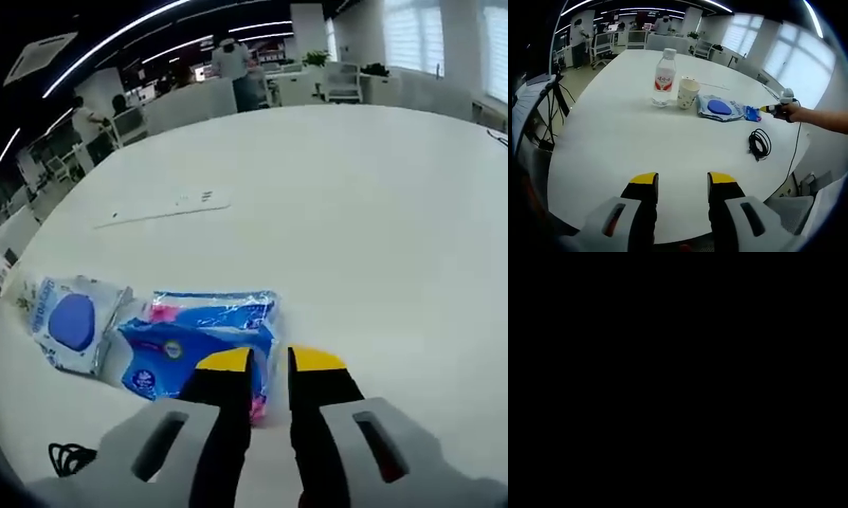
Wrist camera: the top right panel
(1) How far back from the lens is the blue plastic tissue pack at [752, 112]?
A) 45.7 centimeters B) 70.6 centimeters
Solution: A
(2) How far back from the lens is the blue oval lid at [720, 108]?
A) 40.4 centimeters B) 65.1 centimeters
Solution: A
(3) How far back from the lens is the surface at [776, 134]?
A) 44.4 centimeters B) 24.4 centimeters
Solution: A
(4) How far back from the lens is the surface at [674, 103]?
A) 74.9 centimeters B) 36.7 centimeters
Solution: B
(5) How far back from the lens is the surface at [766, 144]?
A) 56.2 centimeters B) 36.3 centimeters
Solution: B
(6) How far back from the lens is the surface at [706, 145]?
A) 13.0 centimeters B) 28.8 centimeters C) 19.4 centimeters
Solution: B
